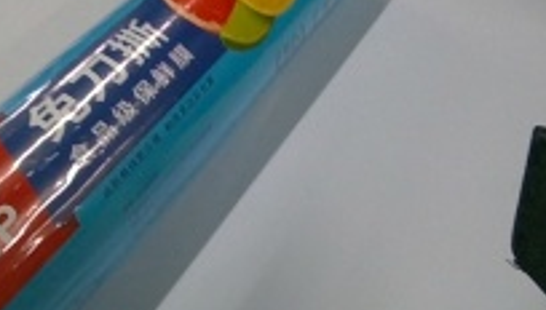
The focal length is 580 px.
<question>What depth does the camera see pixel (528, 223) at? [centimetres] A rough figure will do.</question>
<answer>around 10 centimetres</answer>
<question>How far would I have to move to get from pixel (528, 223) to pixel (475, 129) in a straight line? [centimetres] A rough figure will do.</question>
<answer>around 13 centimetres</answer>
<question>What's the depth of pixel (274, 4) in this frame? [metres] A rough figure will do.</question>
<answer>around 0.20 metres</answer>
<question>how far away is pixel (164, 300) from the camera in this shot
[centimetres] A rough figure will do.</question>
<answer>around 18 centimetres</answer>
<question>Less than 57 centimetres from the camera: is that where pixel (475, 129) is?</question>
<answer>yes</answer>
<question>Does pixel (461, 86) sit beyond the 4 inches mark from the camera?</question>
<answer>yes</answer>
